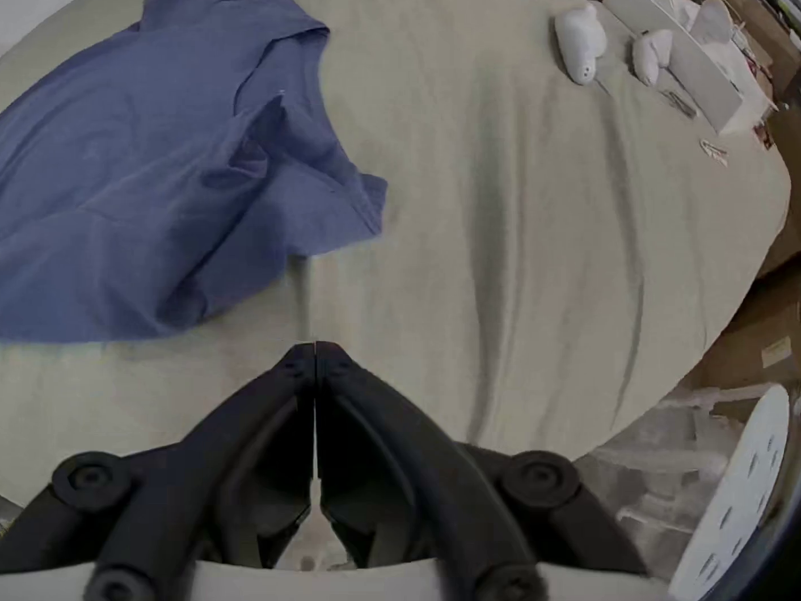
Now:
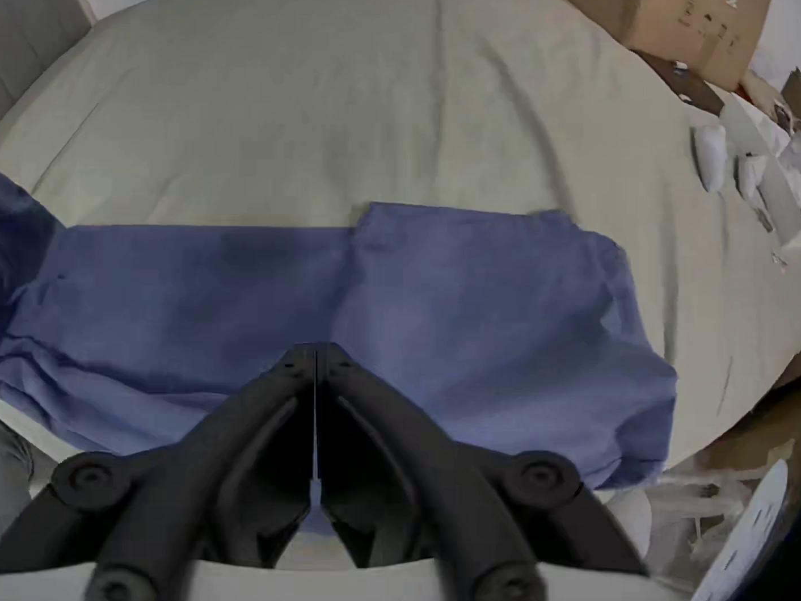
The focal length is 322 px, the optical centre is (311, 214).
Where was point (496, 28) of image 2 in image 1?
out of view
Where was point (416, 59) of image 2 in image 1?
[185, 42]
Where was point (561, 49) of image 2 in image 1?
out of view
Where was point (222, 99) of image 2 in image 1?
[32, 142]
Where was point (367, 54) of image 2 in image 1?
[144, 54]
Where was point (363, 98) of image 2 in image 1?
[125, 104]
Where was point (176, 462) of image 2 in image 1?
on the gripper
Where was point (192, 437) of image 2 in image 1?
on the gripper
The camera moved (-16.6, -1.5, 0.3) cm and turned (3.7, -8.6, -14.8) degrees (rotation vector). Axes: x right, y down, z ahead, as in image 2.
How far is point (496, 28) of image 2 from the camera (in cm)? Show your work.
Match in image 1: out of view, so can't triangulate
Depth ≈ 37.7 cm
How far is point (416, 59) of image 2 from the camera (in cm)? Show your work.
Match in image 1: (185, 42)
Lens distortion: too large to triangulate
Depth ≈ 34.0 cm
